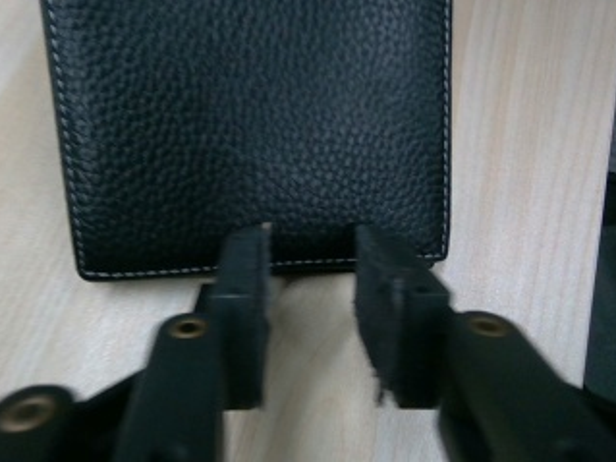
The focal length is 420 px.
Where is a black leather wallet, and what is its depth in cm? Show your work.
Location: (253, 109)
Edge pixels: (60, 139), (448, 139)
Span in pixels = 448 - 60 = 388 px
True span ≈ 8.8 cm
Depth = focal length * true span / span in pixels = 420 * 8.8 / 388 = 9.5 cm
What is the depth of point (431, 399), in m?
0.074
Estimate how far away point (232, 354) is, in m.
0.071
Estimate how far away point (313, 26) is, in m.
0.093
